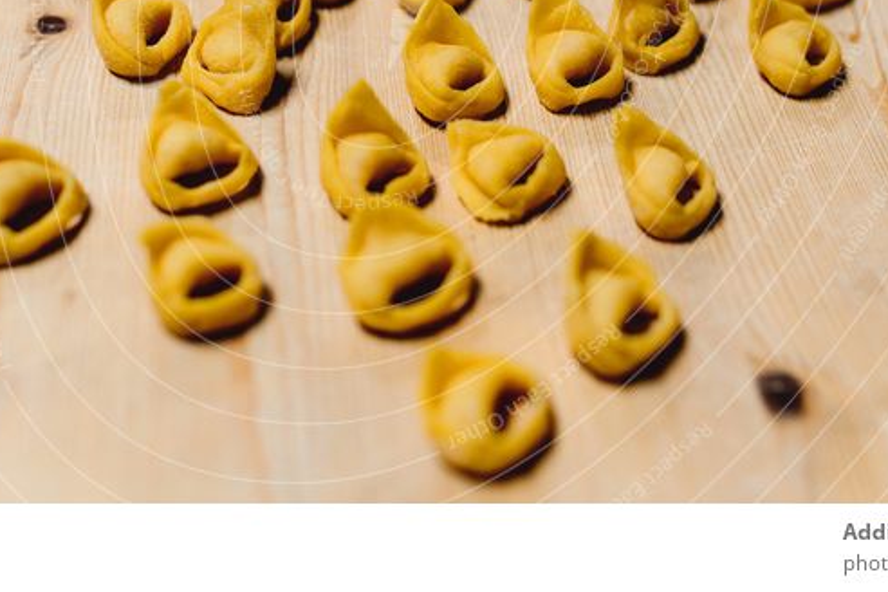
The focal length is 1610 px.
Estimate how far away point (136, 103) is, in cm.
37.9
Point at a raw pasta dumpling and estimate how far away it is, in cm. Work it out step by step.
Location: (616, 311)
Opposite edges: (582, 231), (643, 372)
Span in the image = √((643 - 582)² + (372 - 231)²) = 154 px
Actual span ≈ 3.2 cm
Depth = focal length × actual span / span in the image = 1610 × 3.2 / 154 = 33.5 cm
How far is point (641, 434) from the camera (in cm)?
32.7
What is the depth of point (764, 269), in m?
0.353
